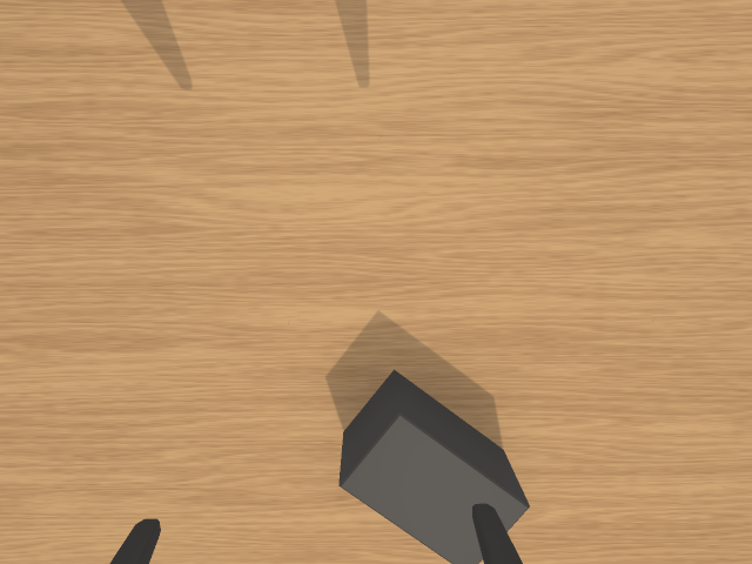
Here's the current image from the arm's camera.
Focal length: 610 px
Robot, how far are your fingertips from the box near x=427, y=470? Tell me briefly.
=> Roughly 129 mm.
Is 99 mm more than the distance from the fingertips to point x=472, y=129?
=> Nope
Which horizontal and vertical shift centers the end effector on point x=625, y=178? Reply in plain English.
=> 133 mm right and 40 mm up to line up with point x=625, y=178.
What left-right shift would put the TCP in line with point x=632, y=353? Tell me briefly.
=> Around 142 mm right.
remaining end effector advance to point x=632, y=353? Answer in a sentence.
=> I'd say 156 mm.
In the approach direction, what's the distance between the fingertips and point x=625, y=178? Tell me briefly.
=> Roughly 169 mm.
